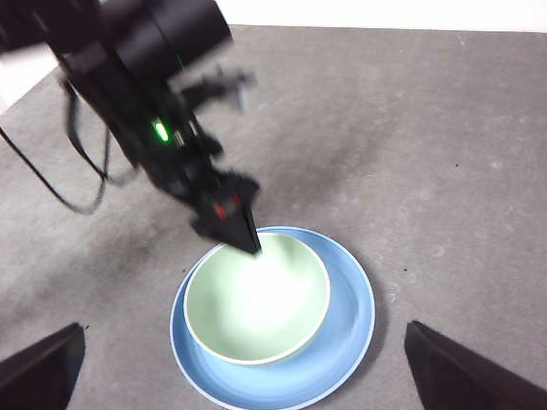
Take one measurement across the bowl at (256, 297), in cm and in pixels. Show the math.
Real size: about 13.5 cm
Opposite edges: (185, 298), (329, 298)
Size in the image = 329 - 185 = 144 px
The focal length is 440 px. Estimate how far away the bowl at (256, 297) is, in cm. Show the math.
Distance from the camera = focal length * real size / size in the image = 440 * 13.5 / 144 = 41.2 cm
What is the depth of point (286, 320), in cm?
42.7
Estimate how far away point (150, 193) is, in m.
0.60
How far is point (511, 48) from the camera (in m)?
0.62
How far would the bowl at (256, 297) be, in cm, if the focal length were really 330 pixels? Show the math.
Distance from the camera = focal length * real size / size in the image = 330 * 13.5 / 144 = 30.9 cm
